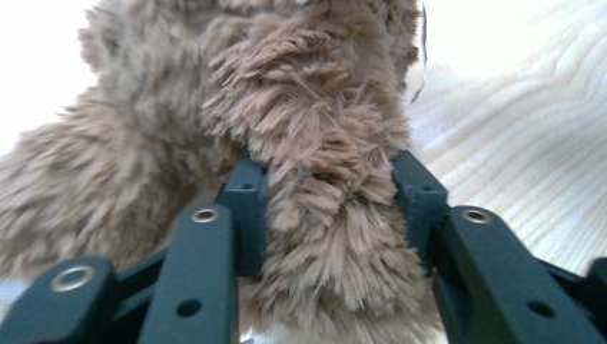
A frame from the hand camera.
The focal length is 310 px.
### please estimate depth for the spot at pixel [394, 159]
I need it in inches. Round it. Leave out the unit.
4

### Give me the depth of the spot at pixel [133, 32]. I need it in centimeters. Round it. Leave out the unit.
9

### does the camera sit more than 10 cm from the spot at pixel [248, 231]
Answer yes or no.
No.

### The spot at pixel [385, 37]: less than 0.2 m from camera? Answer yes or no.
Yes.

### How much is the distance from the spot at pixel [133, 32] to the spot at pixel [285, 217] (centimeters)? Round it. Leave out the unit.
7

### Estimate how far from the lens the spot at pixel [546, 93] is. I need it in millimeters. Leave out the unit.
215

